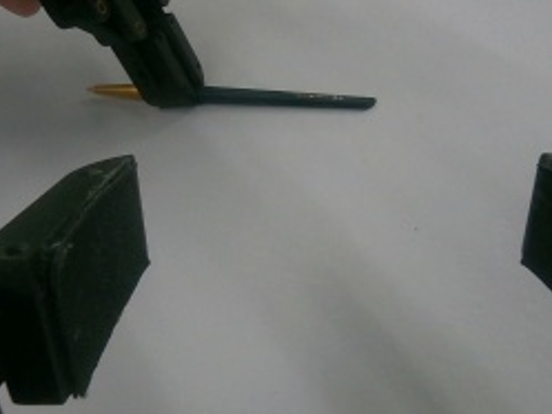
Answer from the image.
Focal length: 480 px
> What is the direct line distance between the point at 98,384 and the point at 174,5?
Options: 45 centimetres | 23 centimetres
23 centimetres
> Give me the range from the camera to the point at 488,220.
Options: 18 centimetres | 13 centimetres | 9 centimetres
18 centimetres
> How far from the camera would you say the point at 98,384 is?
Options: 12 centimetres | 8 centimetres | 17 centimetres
17 centimetres
